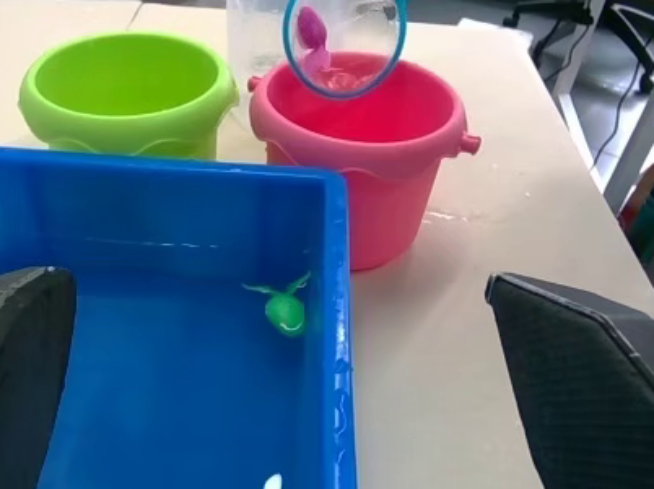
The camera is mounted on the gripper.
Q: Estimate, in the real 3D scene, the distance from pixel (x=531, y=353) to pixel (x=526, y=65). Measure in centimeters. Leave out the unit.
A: 57.8
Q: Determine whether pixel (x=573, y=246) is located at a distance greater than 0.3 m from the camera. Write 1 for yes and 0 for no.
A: 1
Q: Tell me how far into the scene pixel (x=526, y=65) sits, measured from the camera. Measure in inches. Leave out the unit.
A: 24.3
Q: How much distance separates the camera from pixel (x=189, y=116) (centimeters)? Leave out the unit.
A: 32.0
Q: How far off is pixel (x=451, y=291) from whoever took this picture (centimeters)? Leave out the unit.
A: 36.1
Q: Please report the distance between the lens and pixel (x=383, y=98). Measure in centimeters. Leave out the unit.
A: 39.1
